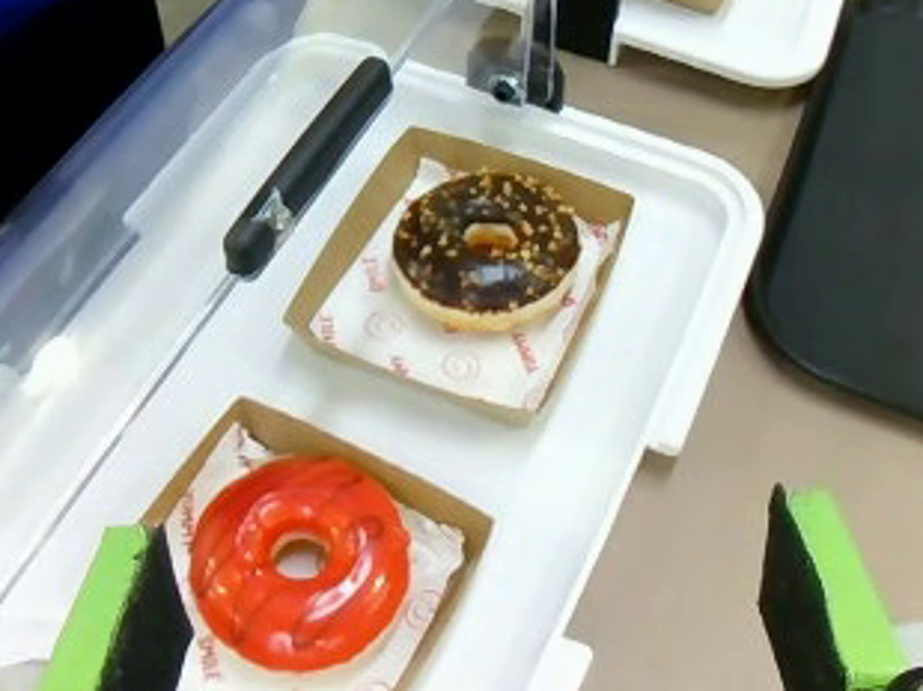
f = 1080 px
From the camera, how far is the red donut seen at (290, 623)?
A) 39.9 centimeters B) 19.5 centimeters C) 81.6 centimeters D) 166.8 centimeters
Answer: A)
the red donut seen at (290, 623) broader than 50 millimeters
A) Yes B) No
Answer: A)
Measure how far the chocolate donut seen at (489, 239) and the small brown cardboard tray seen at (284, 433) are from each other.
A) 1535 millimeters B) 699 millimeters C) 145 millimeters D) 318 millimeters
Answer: C)
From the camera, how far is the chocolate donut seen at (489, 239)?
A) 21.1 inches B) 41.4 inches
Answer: A)
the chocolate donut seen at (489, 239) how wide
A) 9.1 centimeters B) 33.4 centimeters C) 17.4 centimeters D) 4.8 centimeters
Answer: A)
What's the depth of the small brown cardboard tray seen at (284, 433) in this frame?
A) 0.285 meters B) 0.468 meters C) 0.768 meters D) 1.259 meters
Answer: B)
